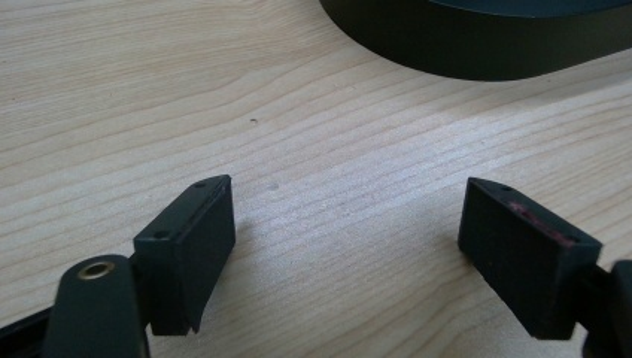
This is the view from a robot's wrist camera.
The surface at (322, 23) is 0.000 meters above the table.
